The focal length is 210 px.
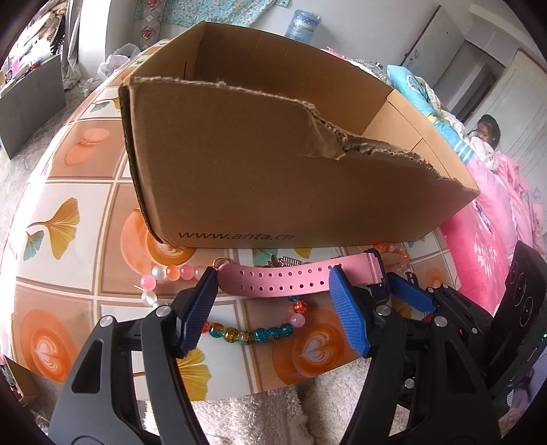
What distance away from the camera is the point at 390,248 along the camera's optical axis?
0.654ft

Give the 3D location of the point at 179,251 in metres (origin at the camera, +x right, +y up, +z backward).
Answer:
(-0.065, -0.023, -0.133)

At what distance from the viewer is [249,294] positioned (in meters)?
0.128

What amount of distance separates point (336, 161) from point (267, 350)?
0.118m

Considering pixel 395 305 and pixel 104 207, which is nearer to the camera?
pixel 104 207

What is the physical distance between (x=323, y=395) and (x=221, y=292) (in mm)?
169

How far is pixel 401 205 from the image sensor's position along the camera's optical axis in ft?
0.419

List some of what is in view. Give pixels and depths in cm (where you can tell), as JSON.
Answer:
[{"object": "torn cardboard box", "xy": [239, 164], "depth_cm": 7.7}, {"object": "pink-strapped watch", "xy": [274, 279], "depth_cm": 13.1}, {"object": "pink-orange bead bracelet", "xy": [171, 274]}, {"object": "multicoloured bead bracelet", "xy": [253, 334]}]

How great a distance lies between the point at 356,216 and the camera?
132mm

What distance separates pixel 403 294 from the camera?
15.3cm

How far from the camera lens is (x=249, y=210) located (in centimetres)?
10.6

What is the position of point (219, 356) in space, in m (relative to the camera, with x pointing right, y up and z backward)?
(-0.034, -0.084, -0.104)

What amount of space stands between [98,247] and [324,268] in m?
0.158

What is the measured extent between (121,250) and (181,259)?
4.5cm

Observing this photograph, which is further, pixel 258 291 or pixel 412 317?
pixel 412 317

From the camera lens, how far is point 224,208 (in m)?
0.102

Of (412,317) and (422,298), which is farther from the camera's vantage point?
(412,317)

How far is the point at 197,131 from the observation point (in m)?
0.060
